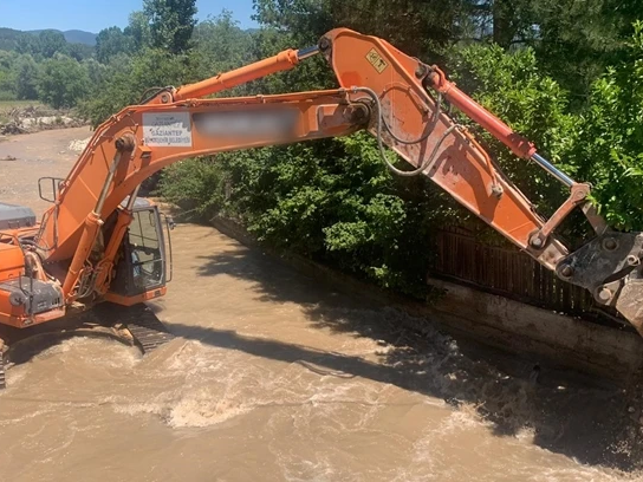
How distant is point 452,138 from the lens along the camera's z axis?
672 cm

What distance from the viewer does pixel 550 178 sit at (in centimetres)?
720

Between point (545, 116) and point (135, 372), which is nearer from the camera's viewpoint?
point (545, 116)

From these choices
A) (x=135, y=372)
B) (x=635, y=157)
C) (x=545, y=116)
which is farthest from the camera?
(x=135, y=372)

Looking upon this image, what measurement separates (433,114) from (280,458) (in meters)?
3.74

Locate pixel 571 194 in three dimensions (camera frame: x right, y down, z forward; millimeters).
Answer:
(2257, -422, 6122)

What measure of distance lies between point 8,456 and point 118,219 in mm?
3365

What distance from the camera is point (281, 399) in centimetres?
790

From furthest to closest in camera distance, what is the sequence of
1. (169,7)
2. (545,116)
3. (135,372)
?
(169,7) > (135,372) > (545,116)

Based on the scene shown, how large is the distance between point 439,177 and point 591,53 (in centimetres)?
305

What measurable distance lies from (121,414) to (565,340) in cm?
546

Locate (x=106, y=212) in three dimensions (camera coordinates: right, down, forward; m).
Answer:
(-2.74, -0.37, 8.61)

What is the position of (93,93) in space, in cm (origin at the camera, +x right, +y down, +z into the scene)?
(-1195, -773, 3542)

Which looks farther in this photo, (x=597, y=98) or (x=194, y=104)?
(x=194, y=104)

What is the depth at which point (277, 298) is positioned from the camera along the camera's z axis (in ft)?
39.4

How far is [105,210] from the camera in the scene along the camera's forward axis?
28.2ft

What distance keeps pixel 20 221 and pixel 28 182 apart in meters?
16.5

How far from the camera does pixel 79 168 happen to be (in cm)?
867

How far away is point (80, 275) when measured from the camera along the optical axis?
8.94 m

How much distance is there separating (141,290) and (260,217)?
11.5ft

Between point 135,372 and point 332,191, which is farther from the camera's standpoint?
point 332,191

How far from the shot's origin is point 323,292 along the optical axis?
1231 cm

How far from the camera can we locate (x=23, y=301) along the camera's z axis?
27.1 feet
